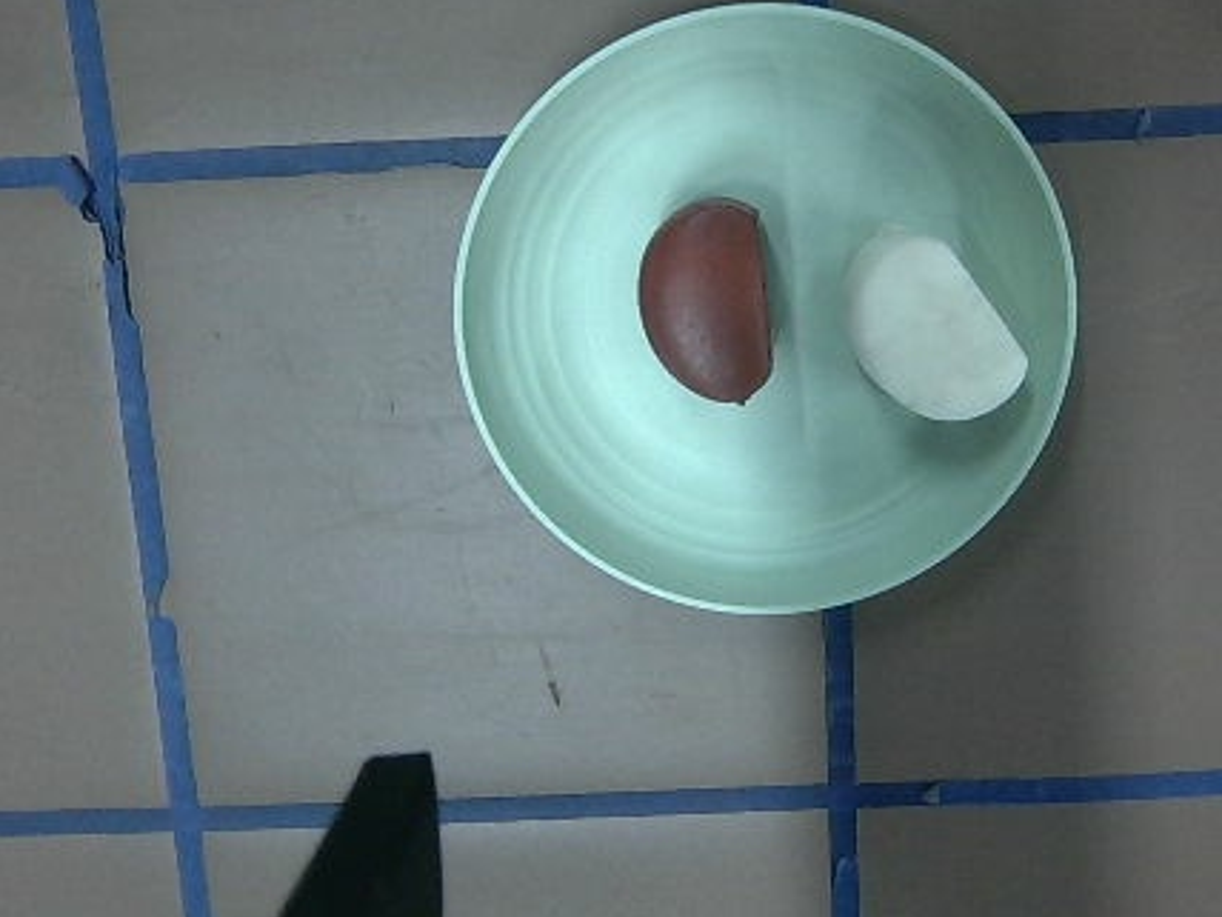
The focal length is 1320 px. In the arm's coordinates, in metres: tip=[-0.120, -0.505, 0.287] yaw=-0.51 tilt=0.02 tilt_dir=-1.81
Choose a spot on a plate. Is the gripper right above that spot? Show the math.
Plate: at (809, 498)
Where the gripper would land: (770, 385)
Gap right in the picture ≈ 0.013 m
Gap up in the picture ≈ -0.046 m
Picture right, in the arm's axes = (cos(yaw), sin(yaw)) = (cos(-0.51), sin(-0.51)) = (0.873, -0.488)
Picture up, in the arm's axes = (-sin(yaw), cos(yaw)) = (0.488, 0.873)
Move = gap right × picture right + gap up × picture up = 0.013 × (0.873, -0.488) + (-0.046) × (0.488, 0.873) = (-0.011, -0.047) m
New position = tip + move = (-0.120, -0.505) + (-0.011, -0.047) = (-0.131, -0.552) m
Length of the move = √((-0.011)² + (-0.047)²) = 0.048 m
Lined up (within 0.02 m)? 0.048 ≥ 0.02, so no
